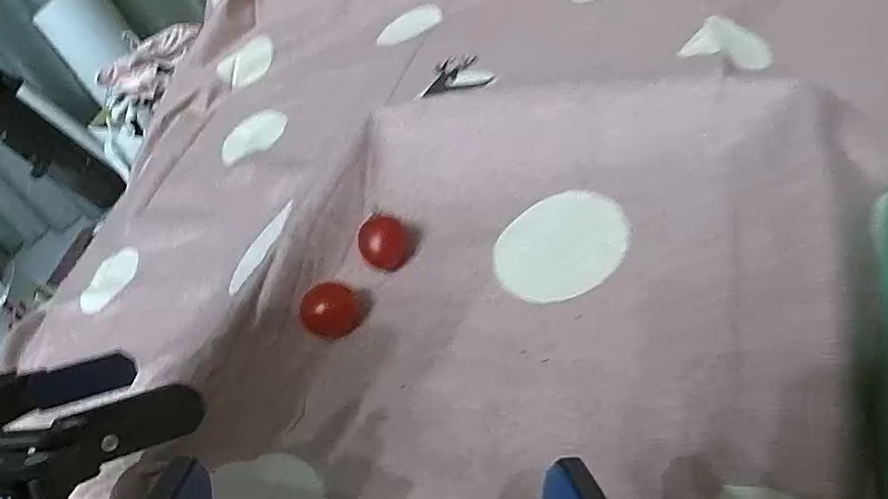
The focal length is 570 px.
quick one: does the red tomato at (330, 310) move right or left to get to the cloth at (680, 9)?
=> right
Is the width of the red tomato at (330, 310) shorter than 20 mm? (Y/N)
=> N.
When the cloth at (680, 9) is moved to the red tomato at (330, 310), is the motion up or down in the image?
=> down
